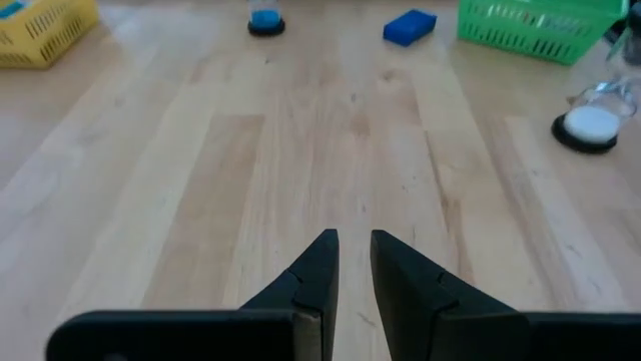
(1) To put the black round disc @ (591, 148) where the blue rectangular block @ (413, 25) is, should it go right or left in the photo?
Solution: left
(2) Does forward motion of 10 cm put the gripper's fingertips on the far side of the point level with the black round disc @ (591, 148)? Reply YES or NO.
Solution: NO
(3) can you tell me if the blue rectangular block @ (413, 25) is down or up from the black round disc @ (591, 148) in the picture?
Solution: up
